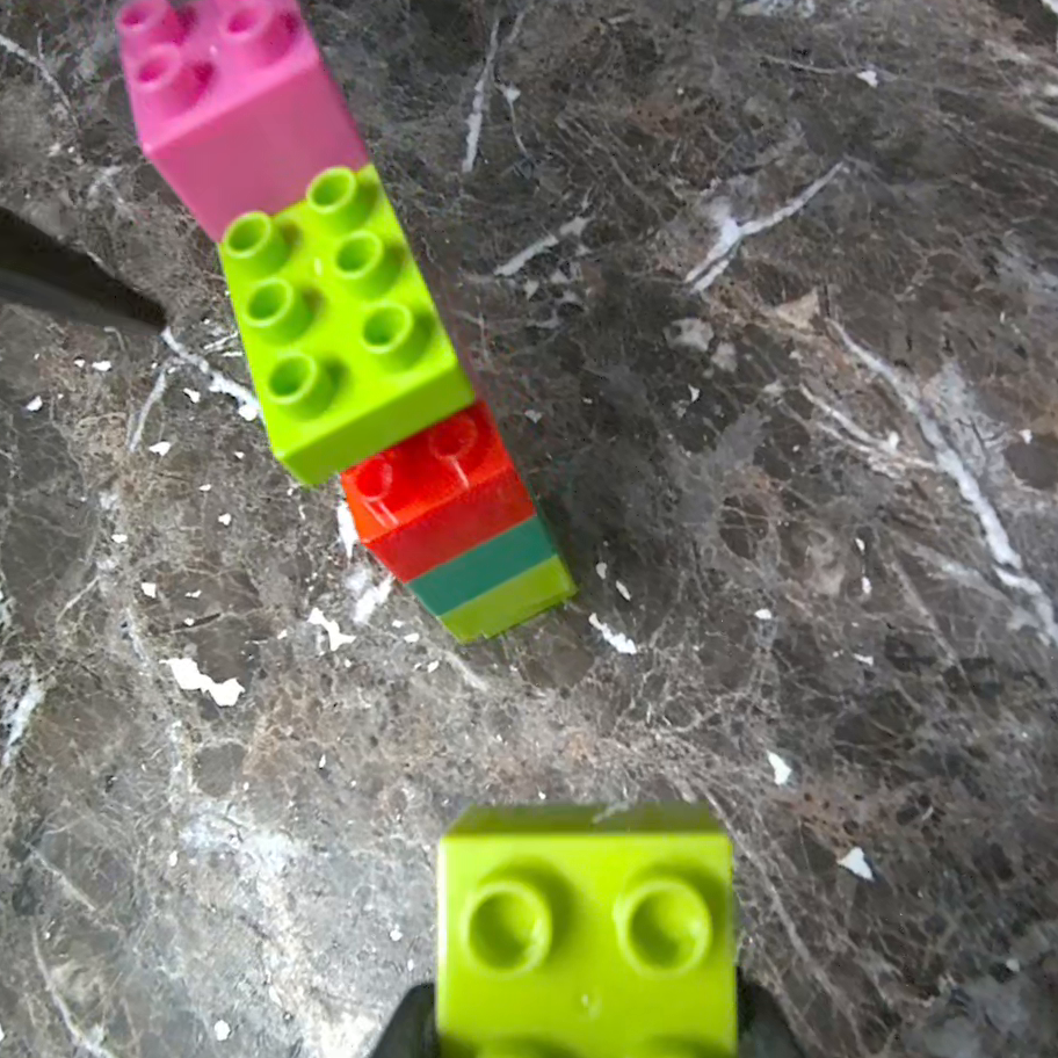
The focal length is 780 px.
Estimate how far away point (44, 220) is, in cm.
35.9
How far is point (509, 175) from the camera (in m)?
0.31
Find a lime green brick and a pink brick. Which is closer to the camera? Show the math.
Lime green brick: at (584, 980), depth ≈ 8.0 cm
Pink brick: at (244, 121), depth ≈ 12.6 cm
Compare the depths: 8.0 < 12.6
Closer: lime green brick
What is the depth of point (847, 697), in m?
0.21
